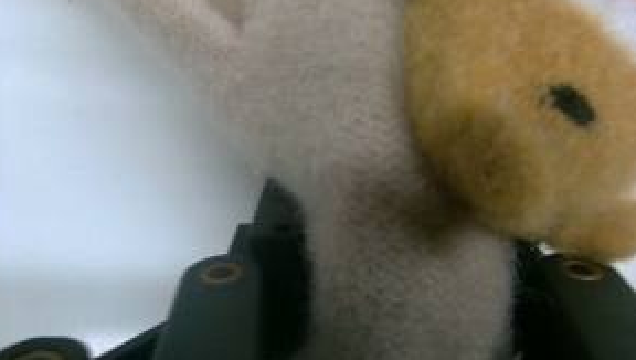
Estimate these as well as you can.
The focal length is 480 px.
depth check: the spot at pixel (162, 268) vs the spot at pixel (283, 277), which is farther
the spot at pixel (162, 268)

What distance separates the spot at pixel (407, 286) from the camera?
roughly 7.0 centimeters

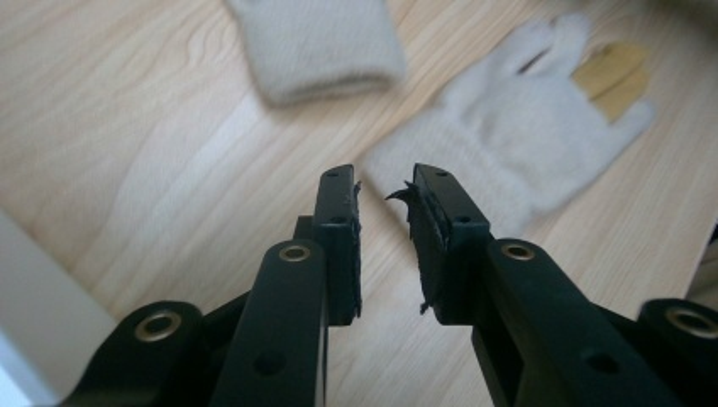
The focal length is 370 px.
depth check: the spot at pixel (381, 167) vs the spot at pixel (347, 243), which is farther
the spot at pixel (381, 167)

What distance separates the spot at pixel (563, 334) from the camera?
roughly 5.5 centimeters

